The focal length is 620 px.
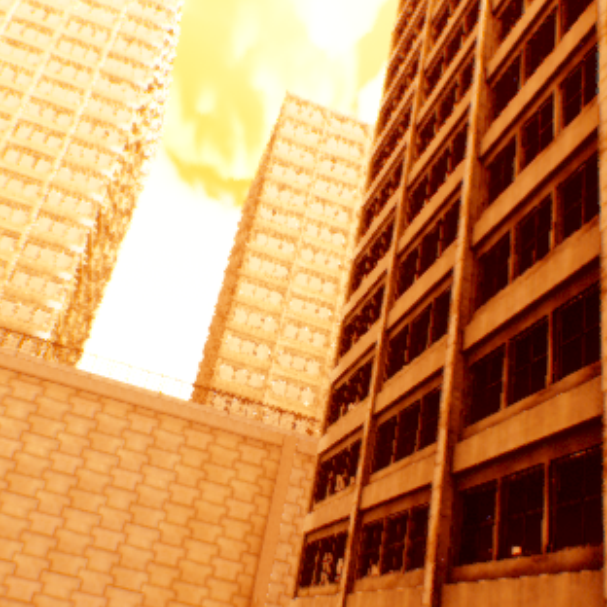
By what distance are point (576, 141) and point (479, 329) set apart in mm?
4219

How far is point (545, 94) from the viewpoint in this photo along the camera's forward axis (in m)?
15.8

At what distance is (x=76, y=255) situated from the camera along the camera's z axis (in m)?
56.0

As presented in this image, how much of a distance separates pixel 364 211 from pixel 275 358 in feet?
97.7

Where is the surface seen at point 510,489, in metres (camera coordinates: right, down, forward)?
(4.55, 4.17, 13.70)

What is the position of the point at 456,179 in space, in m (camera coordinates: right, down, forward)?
(4.38, -3.45, 19.16)

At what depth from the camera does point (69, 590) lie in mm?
35301

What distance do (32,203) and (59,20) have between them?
23.1 m

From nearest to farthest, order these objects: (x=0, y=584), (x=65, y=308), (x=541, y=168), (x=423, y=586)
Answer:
(x=423, y=586), (x=541, y=168), (x=0, y=584), (x=65, y=308)

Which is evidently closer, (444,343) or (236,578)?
(444,343)

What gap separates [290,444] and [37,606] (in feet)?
63.8

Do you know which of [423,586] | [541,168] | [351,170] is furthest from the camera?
[351,170]

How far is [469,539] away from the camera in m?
12.8

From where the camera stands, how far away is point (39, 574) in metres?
35.2

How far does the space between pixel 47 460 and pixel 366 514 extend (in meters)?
28.5

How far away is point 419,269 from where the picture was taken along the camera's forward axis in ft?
65.9

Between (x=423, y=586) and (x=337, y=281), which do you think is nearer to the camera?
(x=423, y=586)

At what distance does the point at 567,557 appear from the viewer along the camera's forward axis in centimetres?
938

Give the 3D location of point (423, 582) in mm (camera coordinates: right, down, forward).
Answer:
(2456, 5815, 12441)

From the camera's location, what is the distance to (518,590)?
9918mm

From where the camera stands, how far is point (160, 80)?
246 feet

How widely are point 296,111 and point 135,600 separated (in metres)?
54.4

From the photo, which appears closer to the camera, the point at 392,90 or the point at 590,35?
the point at 590,35
